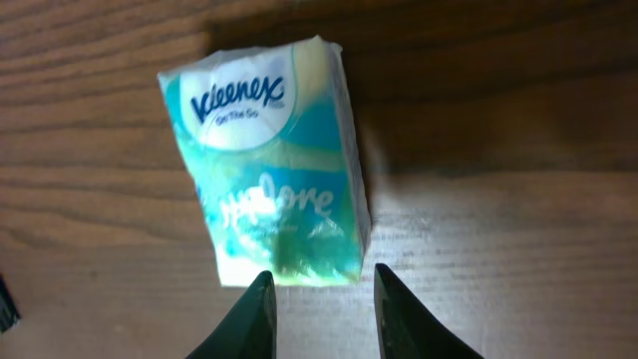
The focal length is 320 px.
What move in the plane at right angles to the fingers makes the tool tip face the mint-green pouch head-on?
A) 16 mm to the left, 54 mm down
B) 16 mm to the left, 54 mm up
B)
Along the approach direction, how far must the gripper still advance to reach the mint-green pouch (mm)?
16 mm
